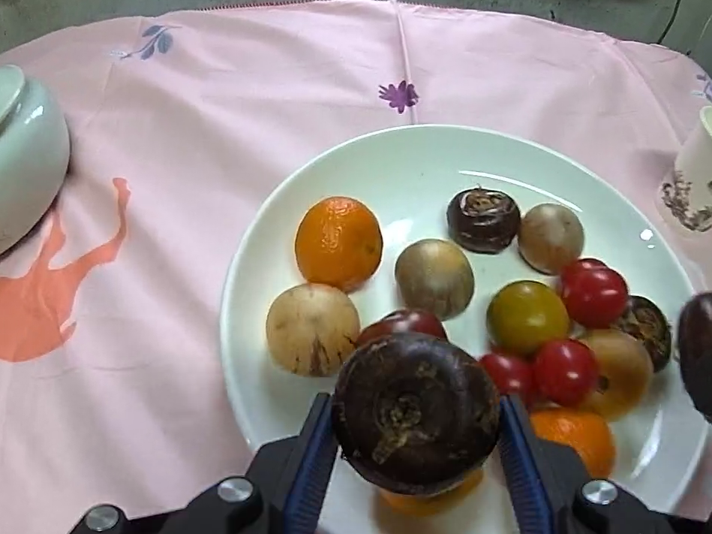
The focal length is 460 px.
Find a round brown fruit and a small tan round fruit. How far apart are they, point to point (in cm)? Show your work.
Round brown fruit: pixel (413, 404), depth ≈ 10.6 cm
Small tan round fruit: pixel (313, 326), depth ≈ 18.7 cm
Offset across the image ≈ 4.3 cm
Depth offset = 18.7 - 10.6 = 8.1 cm
Straight-line distance = √(offset across the image² + depth offset²) = √(4.3² + 8.1²) = 9.2 cm
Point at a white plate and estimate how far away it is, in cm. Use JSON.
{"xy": [405, 173], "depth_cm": 27.0}
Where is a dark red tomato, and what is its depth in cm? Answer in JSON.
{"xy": [563, 366], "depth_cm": 18.0}
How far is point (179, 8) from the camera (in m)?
0.694
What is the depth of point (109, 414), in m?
0.180
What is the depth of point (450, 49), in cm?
36.9
